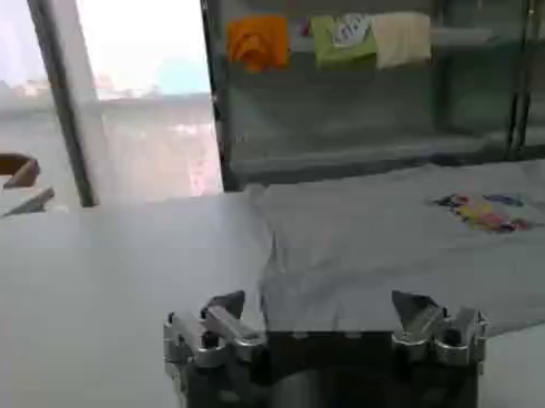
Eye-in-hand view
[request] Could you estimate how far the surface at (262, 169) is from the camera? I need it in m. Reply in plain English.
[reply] From the lens, the surface at (262, 169) is about 1.179 metres away.
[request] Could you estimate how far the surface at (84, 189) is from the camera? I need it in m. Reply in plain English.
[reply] From the lens, the surface at (84, 189) is about 1.759 metres away.
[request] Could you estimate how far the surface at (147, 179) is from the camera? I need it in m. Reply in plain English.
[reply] From the lens, the surface at (147, 179) is about 1.774 metres away.
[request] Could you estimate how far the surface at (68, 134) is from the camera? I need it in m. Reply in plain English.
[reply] From the lens, the surface at (68, 134) is about 1.679 metres away.
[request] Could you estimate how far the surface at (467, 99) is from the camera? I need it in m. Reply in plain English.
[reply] From the lens, the surface at (467, 99) is about 1.490 metres away.
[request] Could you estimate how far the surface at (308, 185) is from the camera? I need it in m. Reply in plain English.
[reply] From the lens, the surface at (308, 185) is about 0.640 metres away.
